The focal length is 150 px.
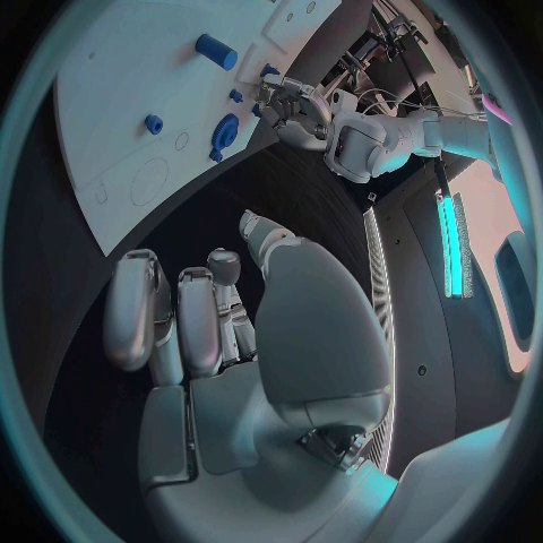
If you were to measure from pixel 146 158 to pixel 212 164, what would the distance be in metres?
0.18

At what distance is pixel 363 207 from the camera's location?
2.37 meters

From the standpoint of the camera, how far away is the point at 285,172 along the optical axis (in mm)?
1345

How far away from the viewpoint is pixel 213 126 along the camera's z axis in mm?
194

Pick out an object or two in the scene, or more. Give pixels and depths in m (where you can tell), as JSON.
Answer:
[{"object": "board", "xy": [112, 79]}, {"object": "blue disc", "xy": [225, 132], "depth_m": 0.219}]

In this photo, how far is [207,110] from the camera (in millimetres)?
156

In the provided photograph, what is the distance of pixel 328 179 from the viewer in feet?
6.42

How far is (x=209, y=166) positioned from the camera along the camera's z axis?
0.28 metres

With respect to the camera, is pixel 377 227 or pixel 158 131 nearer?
pixel 158 131

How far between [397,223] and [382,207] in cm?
53.9

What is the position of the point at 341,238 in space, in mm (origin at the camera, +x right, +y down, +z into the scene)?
(822, -302, 1570)

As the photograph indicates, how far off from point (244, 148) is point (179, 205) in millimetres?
242

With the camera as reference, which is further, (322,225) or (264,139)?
(322,225)

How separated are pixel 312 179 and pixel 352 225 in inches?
30.97

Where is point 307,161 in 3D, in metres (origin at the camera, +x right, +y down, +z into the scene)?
(0.516, -1.160, 1.749)

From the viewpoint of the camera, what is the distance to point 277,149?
4.648 feet

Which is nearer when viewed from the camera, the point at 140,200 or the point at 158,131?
the point at 158,131

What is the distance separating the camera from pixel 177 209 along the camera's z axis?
291mm
